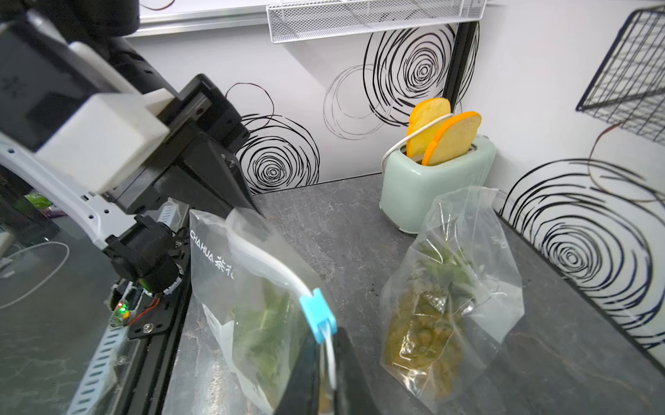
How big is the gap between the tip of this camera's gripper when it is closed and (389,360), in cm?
24.9

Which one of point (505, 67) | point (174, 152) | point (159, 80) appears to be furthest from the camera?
point (505, 67)

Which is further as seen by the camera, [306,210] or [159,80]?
[306,210]

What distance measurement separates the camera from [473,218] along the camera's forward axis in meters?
0.296

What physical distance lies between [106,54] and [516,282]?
442mm

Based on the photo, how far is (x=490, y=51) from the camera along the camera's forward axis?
54.6 cm

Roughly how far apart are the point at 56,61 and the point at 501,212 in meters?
0.739

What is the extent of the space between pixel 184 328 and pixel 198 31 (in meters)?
0.555

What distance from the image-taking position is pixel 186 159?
0.152 metres

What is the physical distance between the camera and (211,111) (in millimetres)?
175

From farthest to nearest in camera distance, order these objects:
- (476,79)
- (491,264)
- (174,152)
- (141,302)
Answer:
(476,79), (141,302), (491,264), (174,152)

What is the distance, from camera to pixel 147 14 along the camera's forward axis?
461mm

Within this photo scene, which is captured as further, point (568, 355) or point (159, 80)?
point (568, 355)

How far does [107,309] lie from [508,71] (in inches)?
37.25

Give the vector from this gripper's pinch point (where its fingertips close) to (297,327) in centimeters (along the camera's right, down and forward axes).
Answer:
(-1.5, 0.6, 2.1)

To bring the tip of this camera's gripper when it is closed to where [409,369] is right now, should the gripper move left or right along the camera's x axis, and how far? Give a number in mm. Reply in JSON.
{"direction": "right", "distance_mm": 98}

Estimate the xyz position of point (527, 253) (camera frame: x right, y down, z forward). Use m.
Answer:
(0.419, 0.092, 0.481)

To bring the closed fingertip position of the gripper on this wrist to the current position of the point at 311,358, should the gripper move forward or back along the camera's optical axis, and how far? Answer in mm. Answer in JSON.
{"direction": "back", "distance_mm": 22}

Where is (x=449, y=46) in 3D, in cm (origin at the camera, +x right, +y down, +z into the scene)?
(32.6, -39.4, 61.2)

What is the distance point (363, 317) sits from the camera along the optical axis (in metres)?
0.407

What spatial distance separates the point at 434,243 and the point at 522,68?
43.1 cm

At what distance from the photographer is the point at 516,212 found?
0.548 meters

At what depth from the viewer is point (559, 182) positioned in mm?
452

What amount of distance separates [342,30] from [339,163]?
13.52 inches

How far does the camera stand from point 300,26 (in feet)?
1.540

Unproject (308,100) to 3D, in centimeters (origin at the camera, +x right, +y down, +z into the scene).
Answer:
(-4.7, -26.5, 62.1)

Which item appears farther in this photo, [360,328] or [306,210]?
[306,210]
